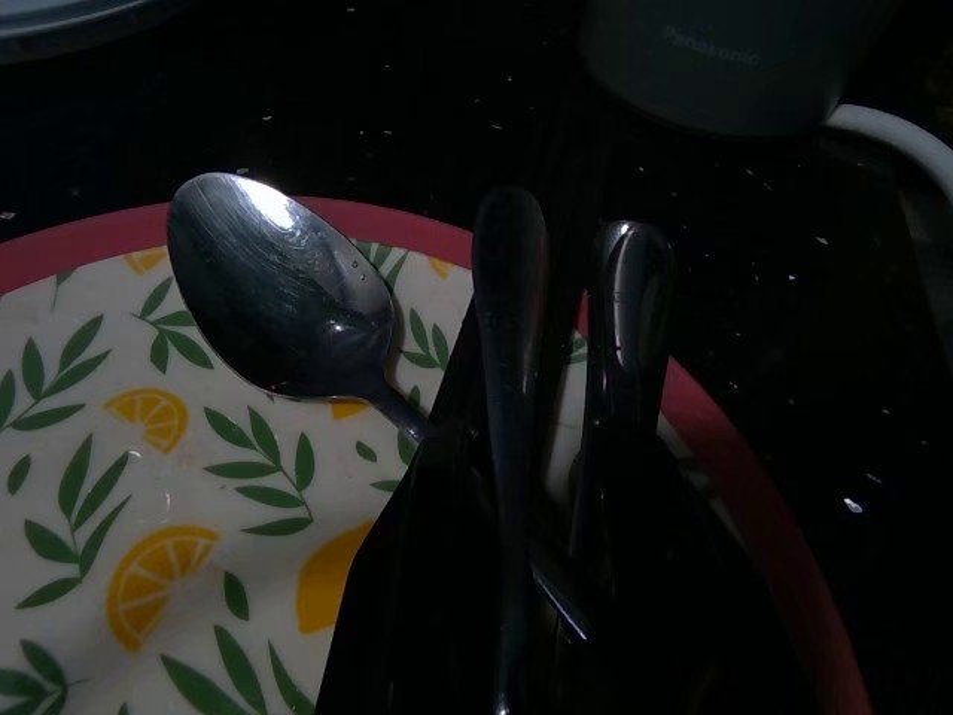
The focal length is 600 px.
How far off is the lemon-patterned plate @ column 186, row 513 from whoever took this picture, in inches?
4.7 in, roughly.
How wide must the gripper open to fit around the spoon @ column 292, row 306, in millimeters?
Looks like 39 mm.
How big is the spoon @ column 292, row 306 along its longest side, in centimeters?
Somewhere around 7.4 cm.
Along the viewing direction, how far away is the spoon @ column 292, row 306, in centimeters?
Roughly 13.7 cm.
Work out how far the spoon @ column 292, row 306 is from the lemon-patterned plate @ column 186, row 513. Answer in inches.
Somewhere around 1.9 in.
